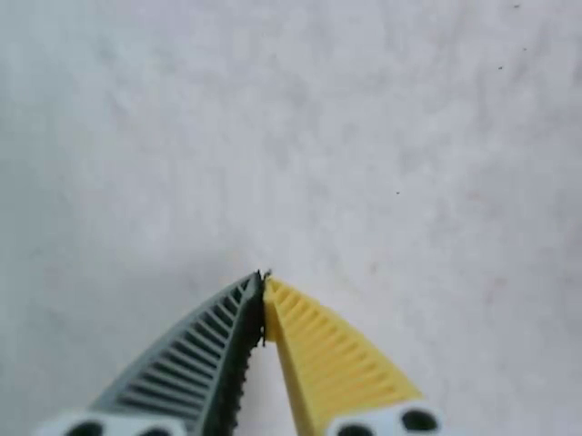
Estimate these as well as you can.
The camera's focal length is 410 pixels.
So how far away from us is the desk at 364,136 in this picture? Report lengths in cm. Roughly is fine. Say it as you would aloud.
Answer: Fifteen centimetres.
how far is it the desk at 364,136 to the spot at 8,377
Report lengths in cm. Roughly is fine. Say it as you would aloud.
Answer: Fifteen centimetres.
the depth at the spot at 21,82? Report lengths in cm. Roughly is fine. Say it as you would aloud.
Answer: Sixteen centimetres.
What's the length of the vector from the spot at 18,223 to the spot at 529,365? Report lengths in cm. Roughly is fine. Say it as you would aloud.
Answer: Eighteen centimetres.
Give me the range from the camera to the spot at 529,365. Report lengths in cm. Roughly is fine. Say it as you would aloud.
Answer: Thirteen centimetres.
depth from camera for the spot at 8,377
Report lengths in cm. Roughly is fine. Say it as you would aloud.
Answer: Fourteen centimetres.
